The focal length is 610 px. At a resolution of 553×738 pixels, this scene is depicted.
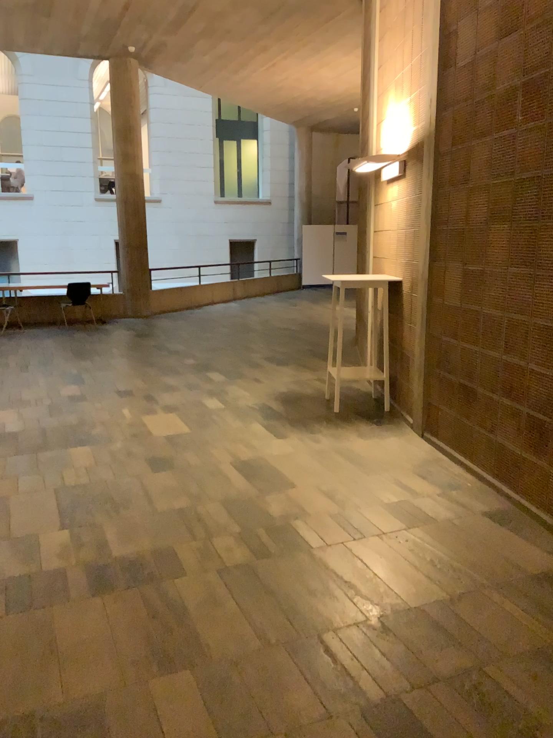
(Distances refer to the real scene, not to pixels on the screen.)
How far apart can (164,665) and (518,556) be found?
1.73m

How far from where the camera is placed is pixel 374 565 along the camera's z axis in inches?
113

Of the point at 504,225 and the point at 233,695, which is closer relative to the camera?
the point at 233,695

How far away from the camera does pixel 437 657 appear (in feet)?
7.36

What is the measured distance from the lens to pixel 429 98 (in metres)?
4.26

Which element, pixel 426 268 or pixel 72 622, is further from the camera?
pixel 426 268

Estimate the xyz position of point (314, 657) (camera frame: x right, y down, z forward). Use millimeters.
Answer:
(133, 1062, 2248)

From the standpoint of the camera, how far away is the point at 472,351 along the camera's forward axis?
393 centimetres

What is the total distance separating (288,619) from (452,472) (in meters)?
1.92

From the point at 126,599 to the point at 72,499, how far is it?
1168 mm

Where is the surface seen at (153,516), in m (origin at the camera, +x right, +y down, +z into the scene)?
(-0.69, 0.82, 3.38)

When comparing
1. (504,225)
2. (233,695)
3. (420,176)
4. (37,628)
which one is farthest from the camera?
(420,176)

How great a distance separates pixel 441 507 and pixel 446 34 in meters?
3.04

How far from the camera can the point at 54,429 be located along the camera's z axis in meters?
4.90

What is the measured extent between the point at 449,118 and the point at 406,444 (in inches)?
89.8

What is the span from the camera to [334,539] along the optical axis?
123 inches

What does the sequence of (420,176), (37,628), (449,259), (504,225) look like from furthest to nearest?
(420,176) → (449,259) → (504,225) → (37,628)

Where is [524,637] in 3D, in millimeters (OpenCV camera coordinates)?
(947, 1038, 2361)

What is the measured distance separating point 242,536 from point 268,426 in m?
1.83

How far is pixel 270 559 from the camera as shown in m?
2.94

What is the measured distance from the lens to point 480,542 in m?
3.08

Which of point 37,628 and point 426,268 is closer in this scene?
point 37,628

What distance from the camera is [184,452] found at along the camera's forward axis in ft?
14.4
